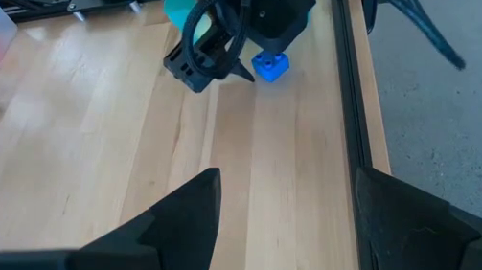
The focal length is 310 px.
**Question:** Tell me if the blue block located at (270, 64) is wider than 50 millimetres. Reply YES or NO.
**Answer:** NO

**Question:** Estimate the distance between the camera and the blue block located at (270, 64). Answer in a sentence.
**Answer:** Measured from the camera, the blue block located at (270, 64) is 364 millimetres away.

